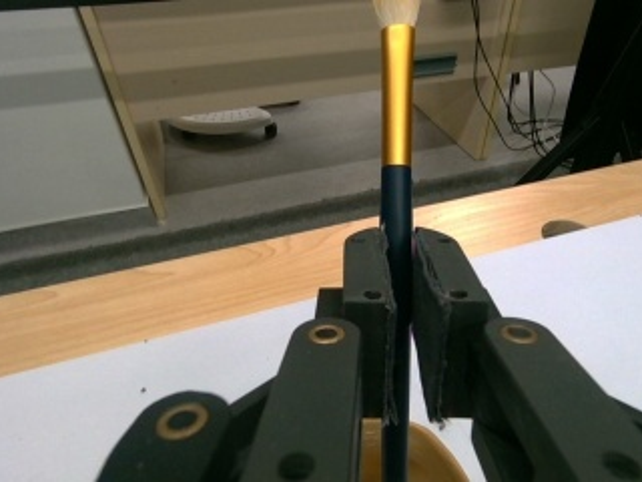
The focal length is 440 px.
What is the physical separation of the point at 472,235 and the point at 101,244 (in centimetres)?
121.8

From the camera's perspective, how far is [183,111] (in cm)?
123.8

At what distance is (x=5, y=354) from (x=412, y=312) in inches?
12.47

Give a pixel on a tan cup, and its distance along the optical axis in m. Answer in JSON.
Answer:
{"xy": [430, 456], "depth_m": 0.145}

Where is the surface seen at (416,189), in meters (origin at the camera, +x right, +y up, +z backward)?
(0.328, 0.175, -1.476)

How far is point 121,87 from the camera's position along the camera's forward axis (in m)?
1.156

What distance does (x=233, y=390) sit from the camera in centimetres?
25.1

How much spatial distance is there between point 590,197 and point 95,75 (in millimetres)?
1134

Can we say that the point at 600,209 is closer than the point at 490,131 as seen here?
Yes

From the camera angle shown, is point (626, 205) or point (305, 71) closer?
point (626, 205)

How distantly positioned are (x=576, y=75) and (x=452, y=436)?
51.66 inches

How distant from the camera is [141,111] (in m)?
1.208

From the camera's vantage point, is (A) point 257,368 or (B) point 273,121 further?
(B) point 273,121

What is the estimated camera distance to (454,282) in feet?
0.266

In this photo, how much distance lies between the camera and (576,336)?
0.262 meters

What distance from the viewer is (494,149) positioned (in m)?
1.655

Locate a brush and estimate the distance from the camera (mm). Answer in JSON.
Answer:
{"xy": [396, 111], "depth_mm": 97}

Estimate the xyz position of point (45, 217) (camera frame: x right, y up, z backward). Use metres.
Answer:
(-0.787, 0.066, -1.303)

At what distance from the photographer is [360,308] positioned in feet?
0.248
